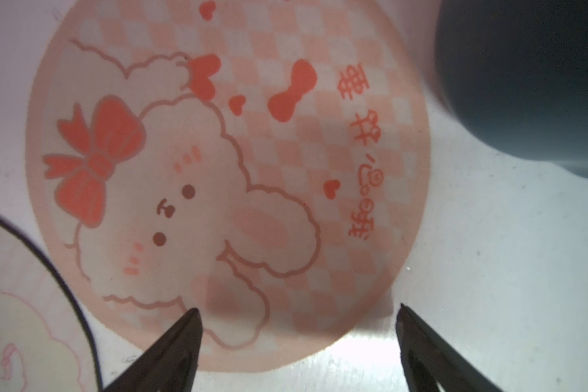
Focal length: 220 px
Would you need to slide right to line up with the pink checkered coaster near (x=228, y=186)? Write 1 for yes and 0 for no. 0
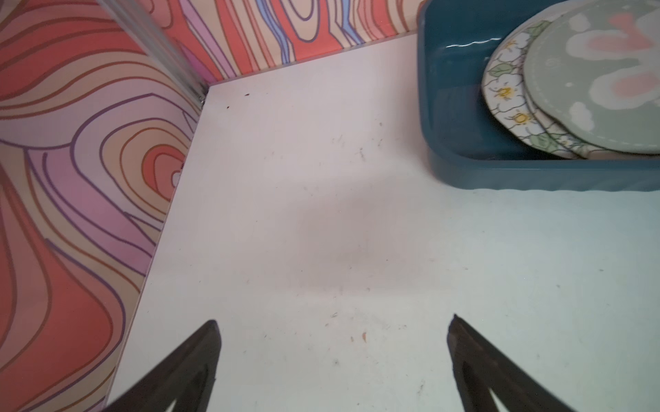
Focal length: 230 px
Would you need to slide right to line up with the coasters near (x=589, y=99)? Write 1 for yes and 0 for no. 1
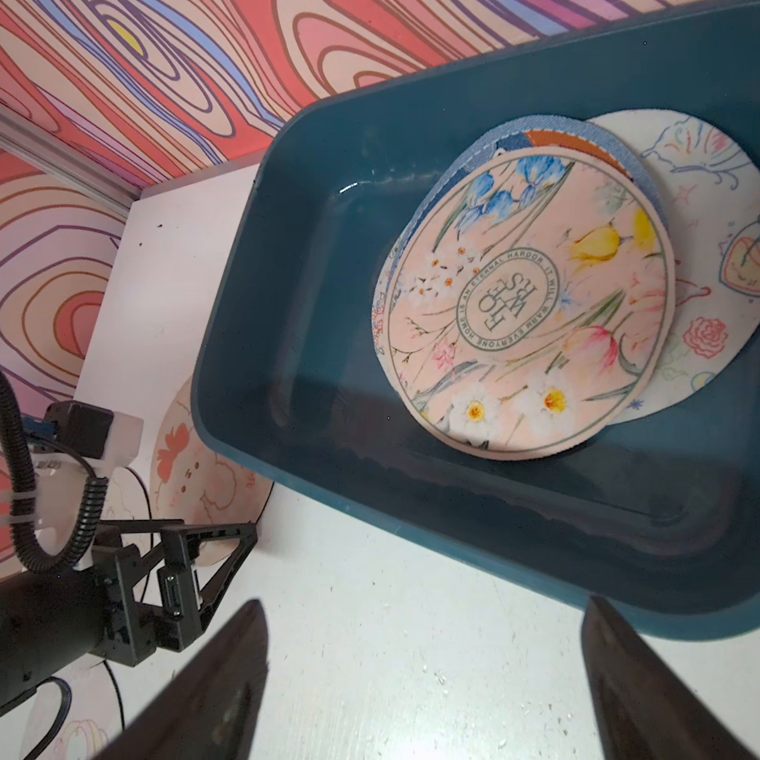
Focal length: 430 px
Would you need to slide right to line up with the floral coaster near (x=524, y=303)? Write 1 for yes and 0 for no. 1
